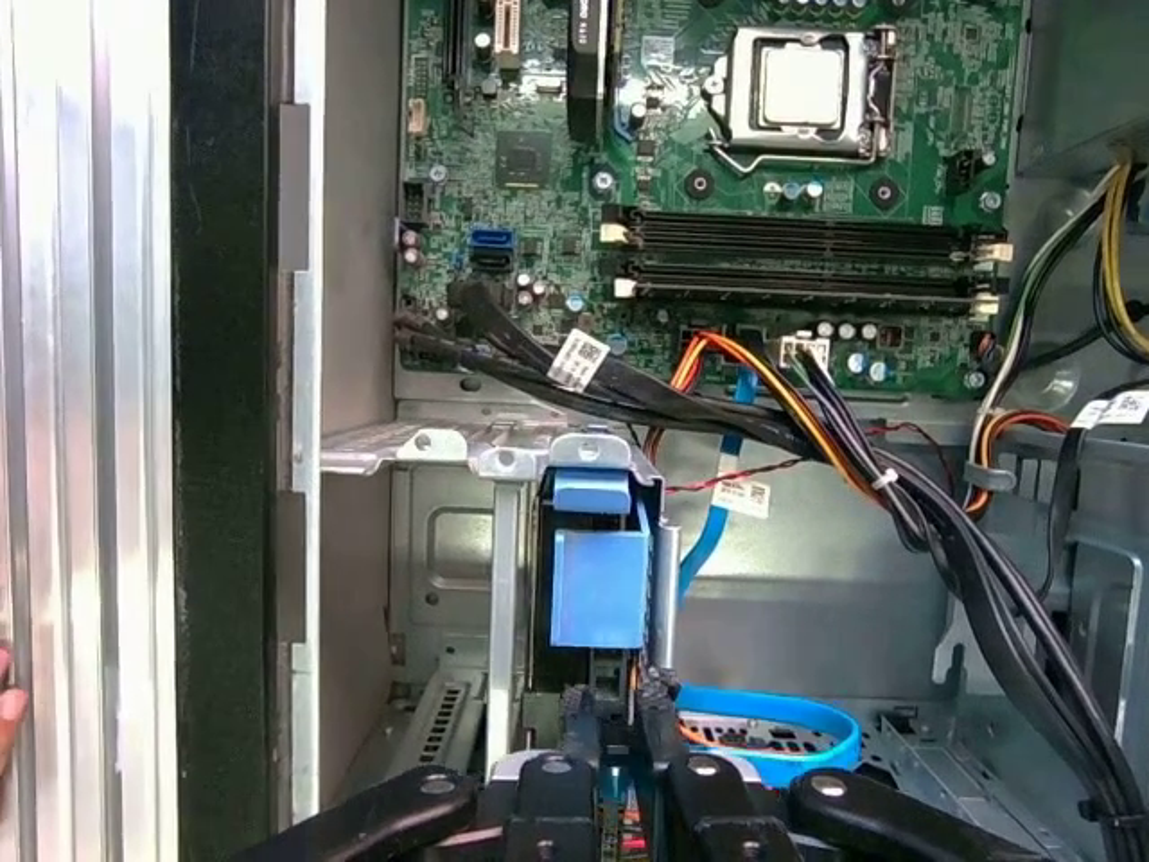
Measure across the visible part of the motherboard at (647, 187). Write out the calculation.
Physical span ≈ 24.2 cm
Endpoints: (402, 179), (1004, 200)
Span in pixels = √((1004 - 402)² + (200 - 179)²) = 602 px
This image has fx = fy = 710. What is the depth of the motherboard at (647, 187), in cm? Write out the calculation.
Distance from the camera = focal length × physical span / span in pixels = 710 × 24.2 / 602 = 28.5 cm
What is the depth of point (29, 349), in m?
0.31
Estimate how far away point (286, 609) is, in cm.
14.6
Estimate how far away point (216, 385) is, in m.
0.14
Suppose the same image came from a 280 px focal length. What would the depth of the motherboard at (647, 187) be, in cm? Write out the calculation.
Distance from the camera = focal length × physical span / span in pixels = 280 × 24.2 / 602 = 11.3 cm
